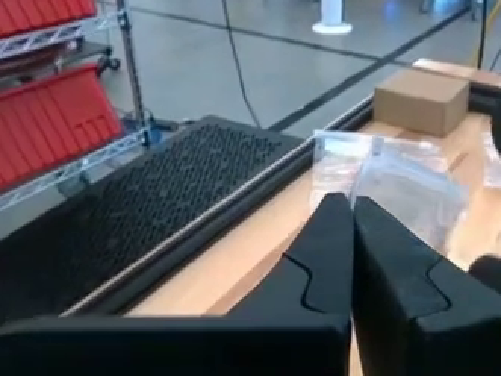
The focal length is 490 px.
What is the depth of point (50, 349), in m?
0.035
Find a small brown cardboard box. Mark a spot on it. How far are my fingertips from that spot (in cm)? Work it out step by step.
Where the fingertips would meet: at (349, 221), depth ≈ 11.0 cm
Small brown cardboard box: at (418, 99), depth ≈ 66.7 cm
Ahead = object depth - fingertip depth = 66.7 - 11.0 = 55.7 cm
Right of the fingertips ≈ 14.6 cm
Down from the fingertips ≈ -6.8 cm
Distance = √(ahead² + right² + down²) = √(55.7² + 14.6² + (-6.8)²) = 58.0 cm
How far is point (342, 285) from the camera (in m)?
0.066
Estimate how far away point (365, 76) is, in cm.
303.2
